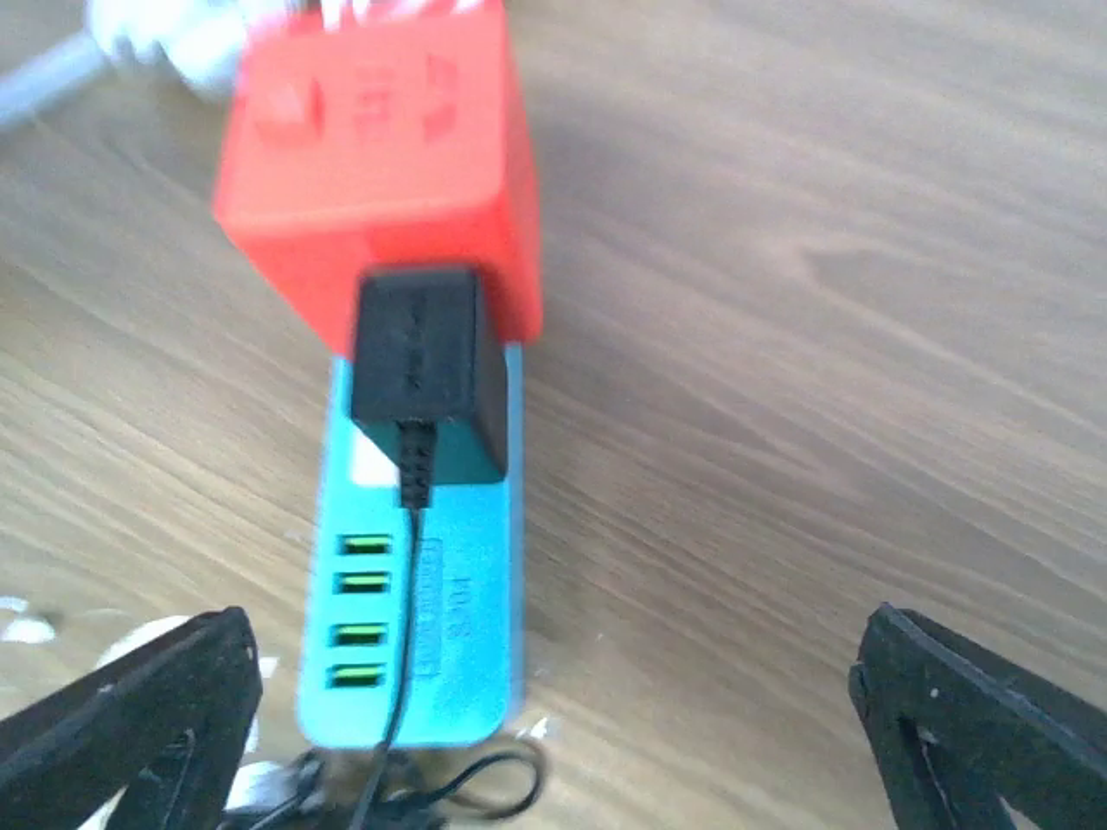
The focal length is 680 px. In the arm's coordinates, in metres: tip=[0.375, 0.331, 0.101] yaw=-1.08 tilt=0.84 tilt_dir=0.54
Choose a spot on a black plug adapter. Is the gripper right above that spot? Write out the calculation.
Black plug adapter: pixel (428, 350)
Spot straight below the gripper: (578, 669)
Gap right in the image ≈ -0.026 m
Gap up in the image ≈ 0.057 m
Image right, in the arm's axes = (cos(yaw), sin(yaw)) = (cos(-1.08), sin(-1.08)) = (0.471, -0.882)
Image up, in the arm's axes = (-sin(yaw), cos(yaw)) = (0.882, 0.471)
Move = gap right × image right + gap up × image up = -0.026 × (0.471, -0.882) + 0.057 × (0.882, 0.471) = (0.038, 0.050) m
Goal = tip + move = (0.375, 0.331) + (0.038, 0.050) = (0.413, 0.381) m
Length of the move = √(0.038² + 0.050²) = 0.063 m
Lined up (within 0.02 m)? 0.063 ≥ 0.02, so no
